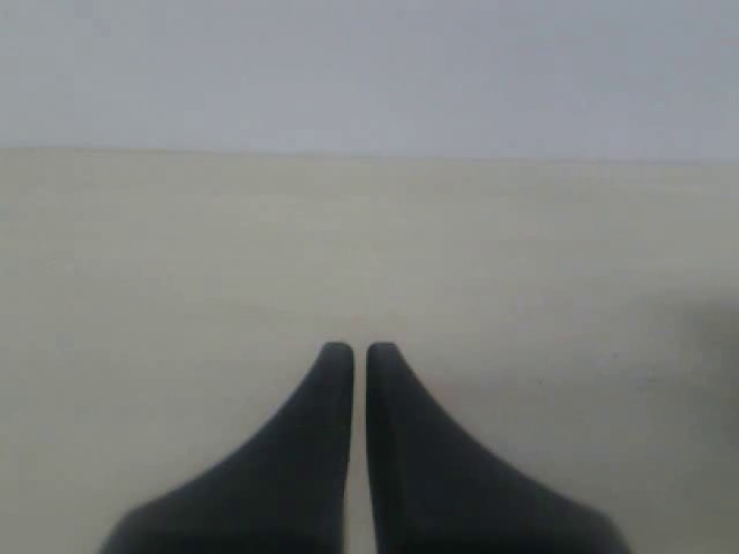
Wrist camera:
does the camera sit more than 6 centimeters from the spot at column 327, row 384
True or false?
true
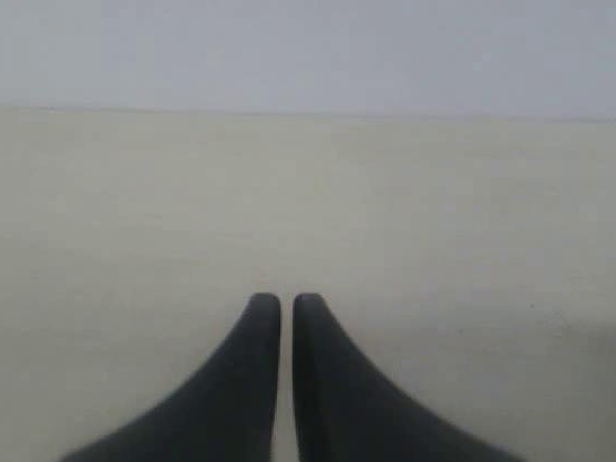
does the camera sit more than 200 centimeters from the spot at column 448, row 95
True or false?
false
